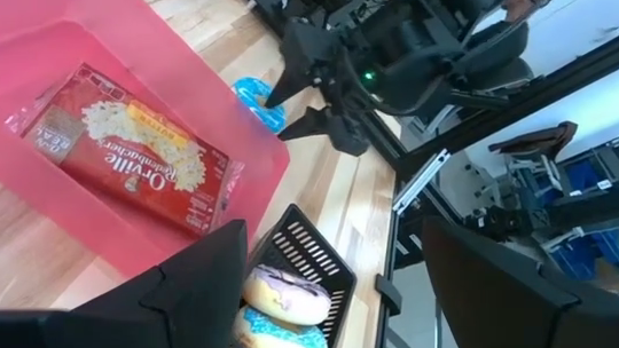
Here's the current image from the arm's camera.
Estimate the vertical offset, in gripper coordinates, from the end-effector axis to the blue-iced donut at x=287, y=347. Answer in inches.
Go 6.6 in down.
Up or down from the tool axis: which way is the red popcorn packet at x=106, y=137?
You'd move down.
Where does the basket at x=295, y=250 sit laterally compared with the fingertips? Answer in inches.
I'd say 0.9 in to the left.
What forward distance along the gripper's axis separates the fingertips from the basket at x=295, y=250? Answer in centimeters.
Roughly 24.5 cm.
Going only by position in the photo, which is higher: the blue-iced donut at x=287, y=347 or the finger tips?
In the photo, the finger tips appear higher than the blue-iced donut at x=287, y=347.
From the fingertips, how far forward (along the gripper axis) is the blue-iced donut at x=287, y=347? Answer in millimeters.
About 122 mm, forward only.
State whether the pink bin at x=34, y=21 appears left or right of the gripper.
From what I can see, left.
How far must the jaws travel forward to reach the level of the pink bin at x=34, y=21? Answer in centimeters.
Around 23.7 cm forward.
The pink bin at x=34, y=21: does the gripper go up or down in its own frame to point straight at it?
You'd move up.
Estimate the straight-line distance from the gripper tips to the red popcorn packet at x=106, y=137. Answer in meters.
Estimated at 0.264 m.
